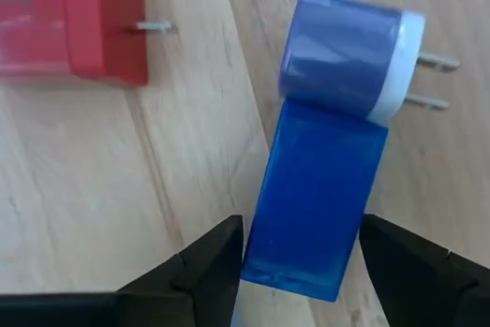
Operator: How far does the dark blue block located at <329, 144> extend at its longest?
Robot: 2.3 in
